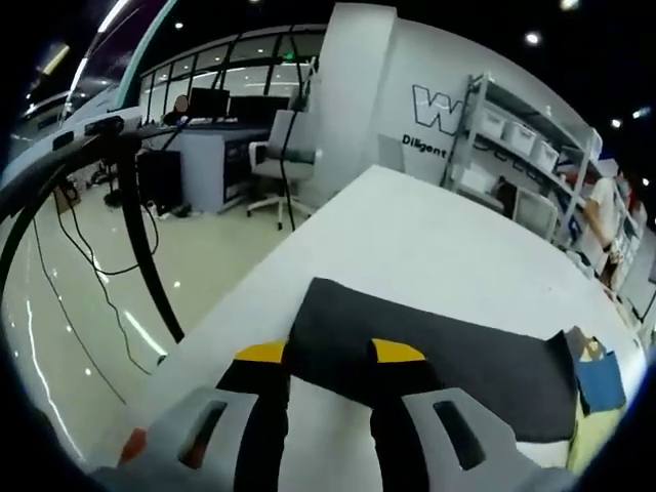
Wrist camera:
How far is the grey sleeve located at (431,354) to the spot at pixel (165,346)? -> About 105.9 cm, straight-line.
Determine whether the spot at pixel (202,208) is positioned farther from the camera than the grey sleeve located at (431,354). Return a boolean. -> True
What is the depth value of the spot at pixel (340,410)? -> Somewhere near 9.8 cm.
